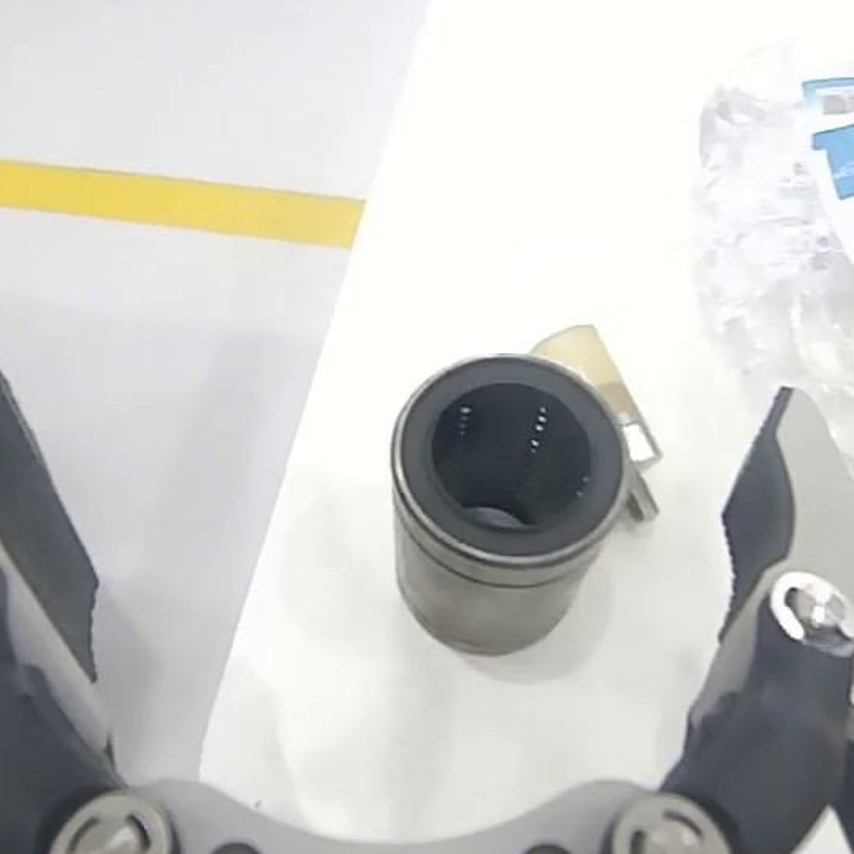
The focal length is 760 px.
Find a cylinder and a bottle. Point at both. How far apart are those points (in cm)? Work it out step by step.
Cylinder: pixel (506, 455), depth ~ 18.7 cm
Bottle: pixel (845, 270), depth ~ 22.2 cm
Difference across the image ~ 11.7 cm
Depth difference = 22.2 - 18.7 = 3.5 cm
Total distance = sqrt(difference across the image**2 + depth difference**2) = sqrt(11.7**2 + 3.5**2) = 12.2 cm
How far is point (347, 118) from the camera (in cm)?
129.3
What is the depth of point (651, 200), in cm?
30.5
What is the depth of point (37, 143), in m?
1.259
